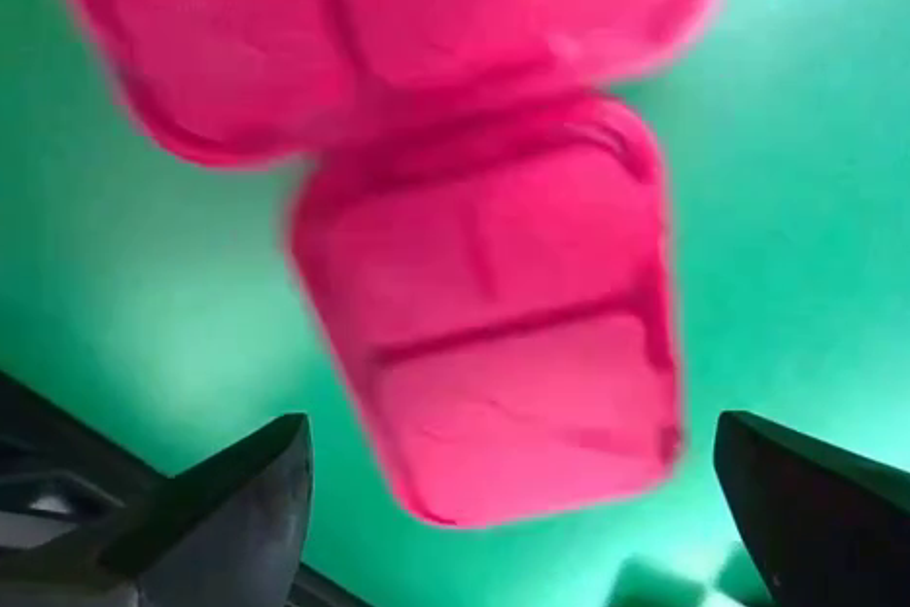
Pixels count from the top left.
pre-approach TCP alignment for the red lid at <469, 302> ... Left 9 mm; up 30 mm.
